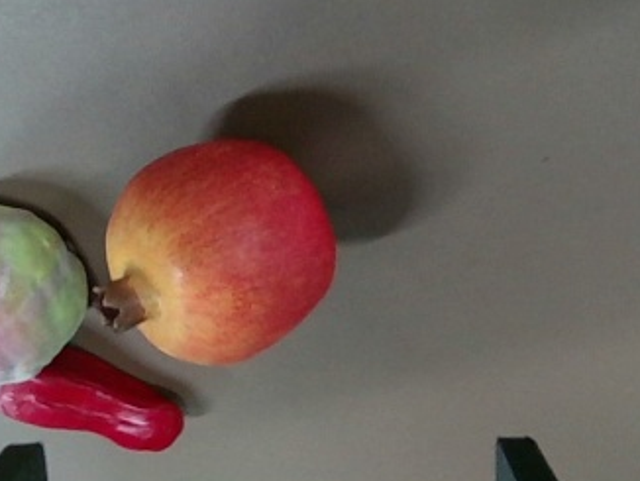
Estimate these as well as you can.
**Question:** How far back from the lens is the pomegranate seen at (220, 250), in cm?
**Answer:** 23.9 centimetres

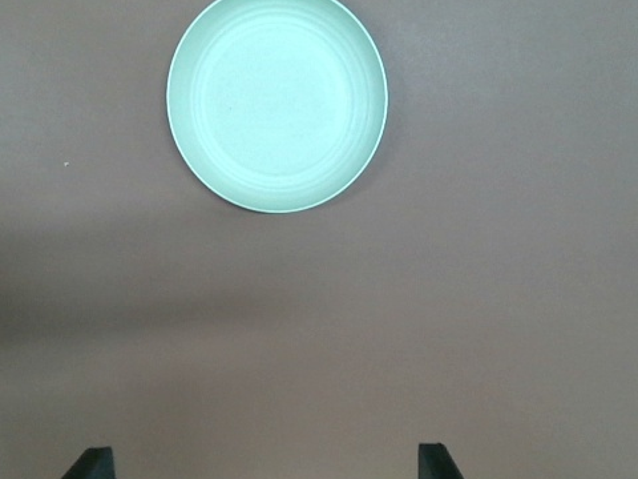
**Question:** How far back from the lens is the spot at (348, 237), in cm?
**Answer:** 58.5 centimetres

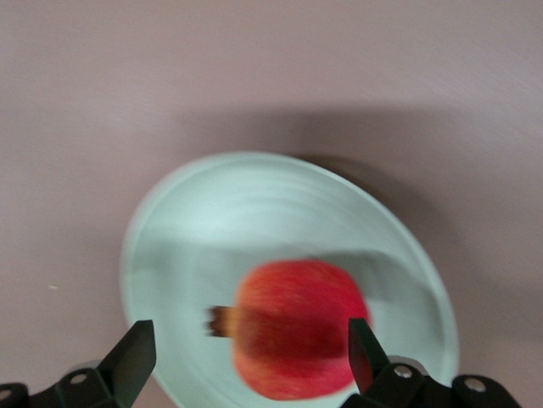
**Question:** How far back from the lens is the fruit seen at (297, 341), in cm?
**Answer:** 16.6 centimetres

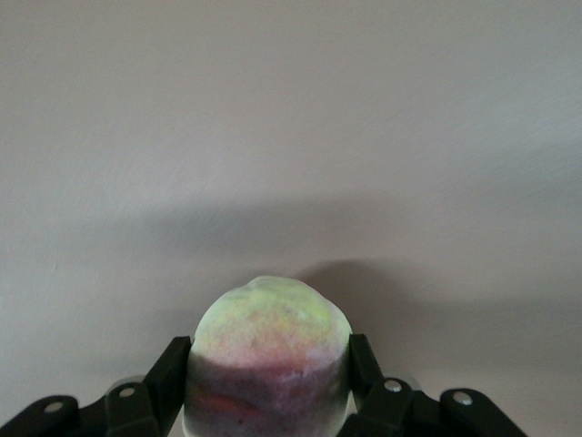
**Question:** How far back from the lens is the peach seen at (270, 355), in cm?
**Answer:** 12.3 centimetres

